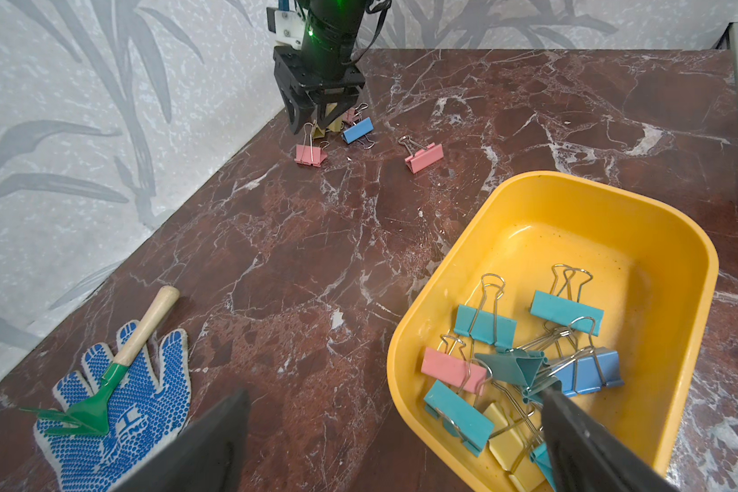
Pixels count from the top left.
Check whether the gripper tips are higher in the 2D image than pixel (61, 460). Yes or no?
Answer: Yes.
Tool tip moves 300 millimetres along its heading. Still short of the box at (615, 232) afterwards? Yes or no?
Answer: No
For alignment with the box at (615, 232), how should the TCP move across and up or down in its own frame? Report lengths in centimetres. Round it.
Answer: Aligning the claw with the box at (615, 232) in the end effector's frame takes 21 centimetres right and 3 centimetres down.
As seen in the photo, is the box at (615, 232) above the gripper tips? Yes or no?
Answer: Yes.
